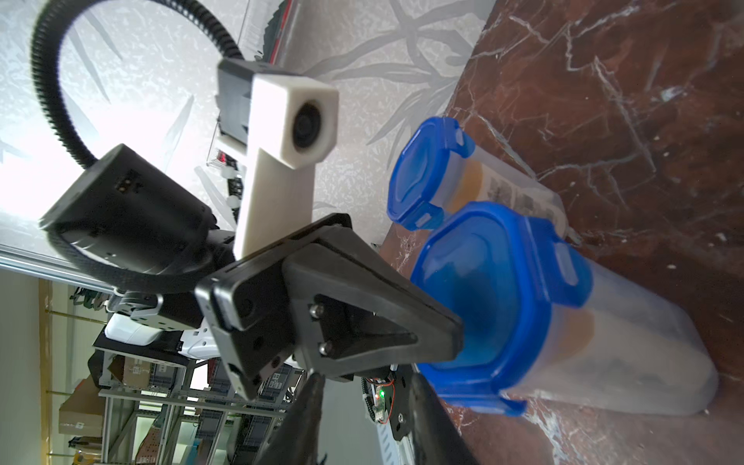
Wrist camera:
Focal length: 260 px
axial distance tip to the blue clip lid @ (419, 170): 145mm
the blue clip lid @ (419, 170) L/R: right
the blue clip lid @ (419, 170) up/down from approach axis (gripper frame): up 37mm
